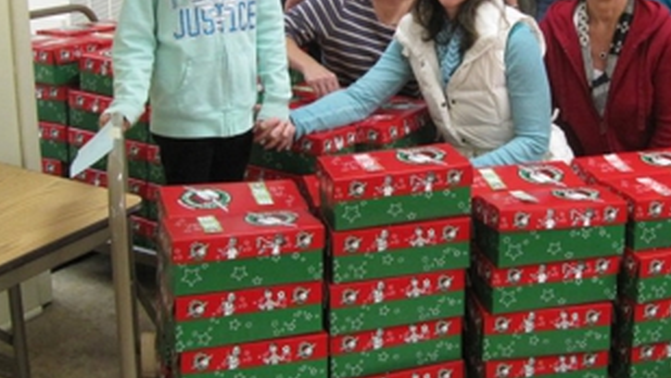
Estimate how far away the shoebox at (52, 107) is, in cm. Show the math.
Edge pixels: (52, 85), (52, 122)
Real size ≈ 10.5 cm
Size in pixels = 122 - 85 = 37 px
Focal length ≈ 1020 px
Depth = focal length × real size / size in pixels = 1020 × 10.5 / 37 = 289.5 cm
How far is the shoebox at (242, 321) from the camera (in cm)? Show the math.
Edge pixels: (161, 326), (323, 304)
Real size ≈ 30.0 cm
Size in pixels = √((323 - 161)² + (326 - 304)²) = 163 px
Depth = focal length × real size / size in pixels = 1020 × 30.0 / 163 = 187.7 cm
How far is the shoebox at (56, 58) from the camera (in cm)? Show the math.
Edge pixels: (32, 54), (81, 54)
Real size ≈ 14.0 cm
Size in pixels = 81 - 32 = 49 px
Depth = focal length × real size / size in pixels = 1020 × 14.0 / 49 = 291.4 cm
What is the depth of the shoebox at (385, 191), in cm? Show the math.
Edge pixels: (319, 192), (473, 177)
Real size ≈ 29.6 cm
Size in pixels = √((473 - 319)² + (192 - 177)²) = 155 px
Depth = focal length × real size / size in pixels = 1020 × 29.6 / 155 = 194.8 cm
